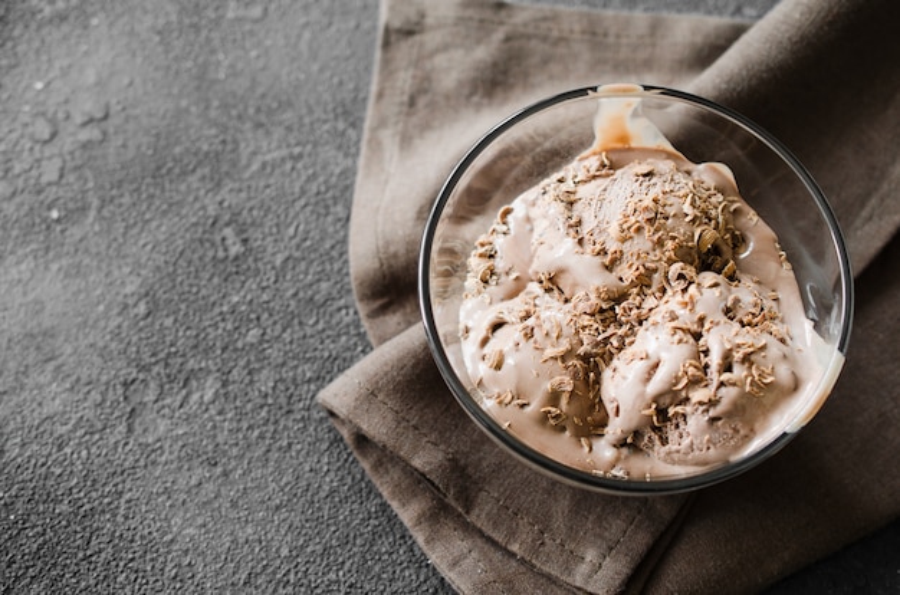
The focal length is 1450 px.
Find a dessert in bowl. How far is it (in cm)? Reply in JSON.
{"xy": [636, 288], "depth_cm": 41.8}
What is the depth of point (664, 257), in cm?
41.8
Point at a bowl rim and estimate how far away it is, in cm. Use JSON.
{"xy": [521, 446], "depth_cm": 40.8}
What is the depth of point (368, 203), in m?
0.493
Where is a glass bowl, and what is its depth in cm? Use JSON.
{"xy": [699, 141], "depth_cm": 45.7}
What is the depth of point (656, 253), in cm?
41.9
